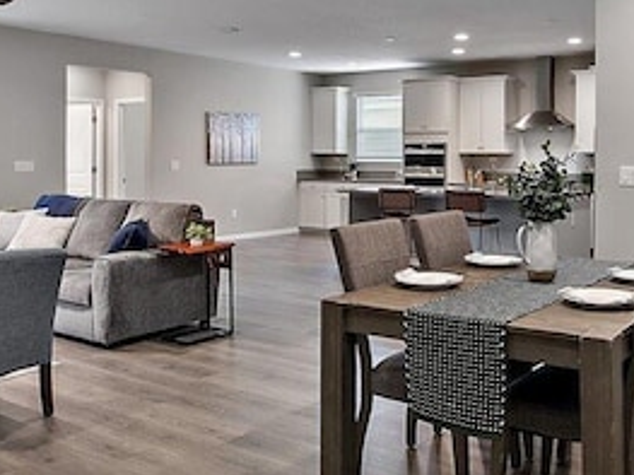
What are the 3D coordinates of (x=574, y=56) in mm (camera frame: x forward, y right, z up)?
(8979, 3485, 2434)

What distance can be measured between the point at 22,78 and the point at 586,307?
292 inches

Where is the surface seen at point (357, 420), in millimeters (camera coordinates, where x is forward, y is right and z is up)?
(2674, 165, -648)

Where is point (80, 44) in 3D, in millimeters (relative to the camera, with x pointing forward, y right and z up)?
(8621, -2738, 2312)

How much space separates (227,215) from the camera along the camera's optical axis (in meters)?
10.7

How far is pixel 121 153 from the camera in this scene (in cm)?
1025

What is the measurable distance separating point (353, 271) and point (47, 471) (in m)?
1.45

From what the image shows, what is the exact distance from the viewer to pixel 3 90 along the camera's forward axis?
800cm

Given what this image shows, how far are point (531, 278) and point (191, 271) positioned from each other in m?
3.05

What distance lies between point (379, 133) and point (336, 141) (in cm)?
79

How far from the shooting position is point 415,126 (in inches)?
395

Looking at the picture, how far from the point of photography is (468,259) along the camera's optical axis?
3.30m

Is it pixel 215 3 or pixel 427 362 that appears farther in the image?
pixel 215 3

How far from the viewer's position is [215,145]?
1033cm

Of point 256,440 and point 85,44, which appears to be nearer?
point 256,440

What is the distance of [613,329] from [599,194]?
2372mm

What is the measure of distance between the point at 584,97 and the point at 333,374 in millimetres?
7181

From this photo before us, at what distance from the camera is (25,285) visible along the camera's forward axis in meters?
3.50

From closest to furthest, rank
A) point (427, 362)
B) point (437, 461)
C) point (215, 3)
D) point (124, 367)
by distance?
point (427, 362)
point (437, 461)
point (124, 367)
point (215, 3)

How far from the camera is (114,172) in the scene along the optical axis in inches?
410

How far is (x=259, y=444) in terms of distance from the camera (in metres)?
3.30

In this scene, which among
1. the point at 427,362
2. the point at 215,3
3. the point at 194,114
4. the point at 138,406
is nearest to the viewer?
the point at 427,362

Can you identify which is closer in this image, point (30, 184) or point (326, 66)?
point (30, 184)
